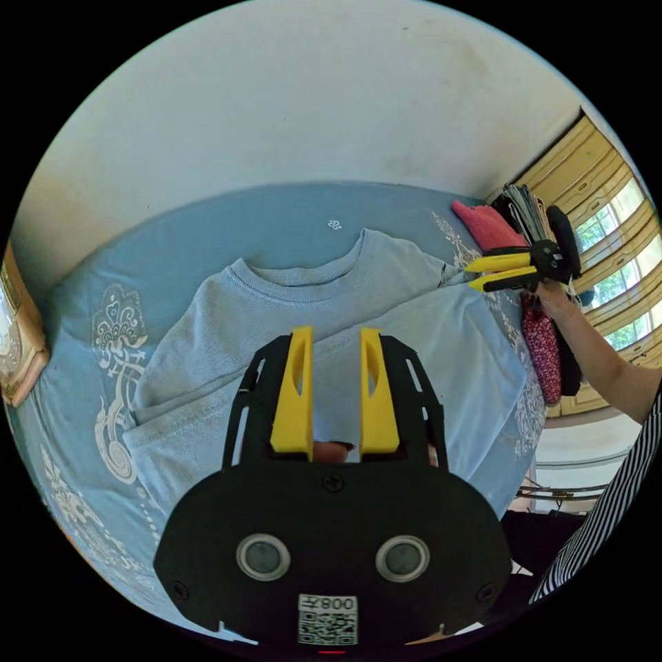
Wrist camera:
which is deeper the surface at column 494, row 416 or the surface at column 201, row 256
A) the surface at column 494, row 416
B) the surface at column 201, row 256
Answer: A
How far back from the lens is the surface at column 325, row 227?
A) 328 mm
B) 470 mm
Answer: A
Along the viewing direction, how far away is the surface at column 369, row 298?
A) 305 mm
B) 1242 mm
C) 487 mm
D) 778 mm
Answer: A
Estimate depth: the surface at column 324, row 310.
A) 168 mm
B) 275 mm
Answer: B
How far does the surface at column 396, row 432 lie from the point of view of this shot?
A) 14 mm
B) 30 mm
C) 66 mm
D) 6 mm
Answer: C
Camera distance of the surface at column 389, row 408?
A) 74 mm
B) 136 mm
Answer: A
